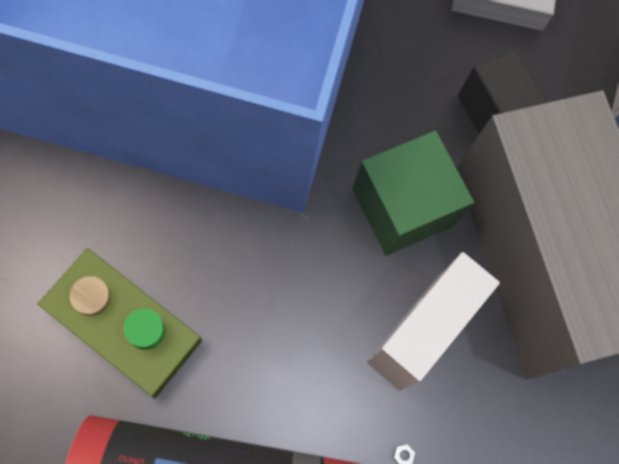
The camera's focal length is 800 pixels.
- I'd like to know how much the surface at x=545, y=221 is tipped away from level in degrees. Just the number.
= 0
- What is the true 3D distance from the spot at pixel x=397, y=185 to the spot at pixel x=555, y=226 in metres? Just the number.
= 0.08
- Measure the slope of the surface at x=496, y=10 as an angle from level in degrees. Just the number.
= 90
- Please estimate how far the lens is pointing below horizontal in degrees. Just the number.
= 74
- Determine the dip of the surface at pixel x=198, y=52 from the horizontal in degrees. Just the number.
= 0
